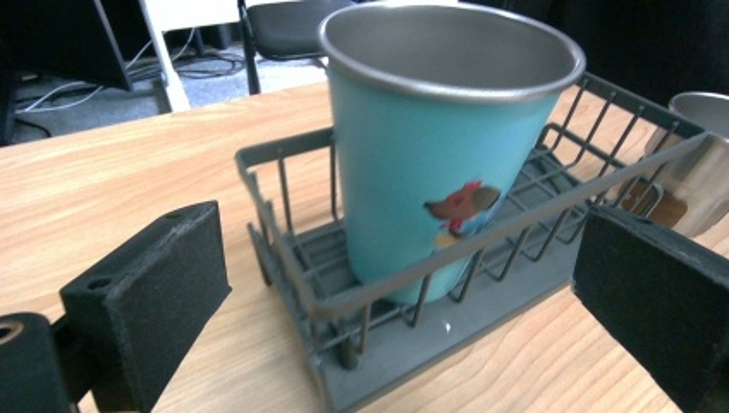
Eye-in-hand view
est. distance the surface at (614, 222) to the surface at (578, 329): 18.2 cm
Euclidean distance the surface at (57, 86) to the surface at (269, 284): 201.2 cm
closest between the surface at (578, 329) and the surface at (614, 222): the surface at (614, 222)
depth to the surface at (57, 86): 164.9 cm
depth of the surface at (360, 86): 10.6 cm
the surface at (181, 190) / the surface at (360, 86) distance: 24.4 cm
